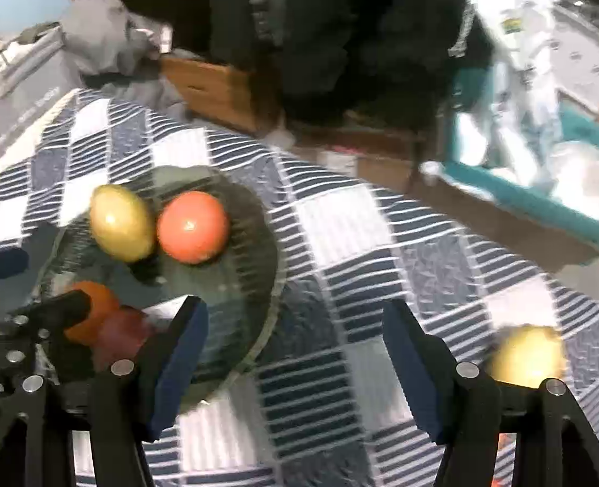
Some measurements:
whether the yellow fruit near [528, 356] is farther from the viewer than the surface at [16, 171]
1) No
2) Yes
1) No
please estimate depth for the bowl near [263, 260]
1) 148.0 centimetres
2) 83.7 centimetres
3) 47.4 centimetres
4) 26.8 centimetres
4) 26.8 centimetres
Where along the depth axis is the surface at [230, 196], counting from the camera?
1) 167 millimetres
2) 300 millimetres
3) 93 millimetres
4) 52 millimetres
2) 300 millimetres
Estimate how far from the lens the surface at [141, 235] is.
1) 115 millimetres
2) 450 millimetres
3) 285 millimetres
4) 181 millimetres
3) 285 millimetres
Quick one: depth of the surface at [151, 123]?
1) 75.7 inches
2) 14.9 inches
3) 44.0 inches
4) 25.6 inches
2) 14.9 inches
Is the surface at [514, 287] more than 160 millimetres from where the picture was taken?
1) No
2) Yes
2) Yes
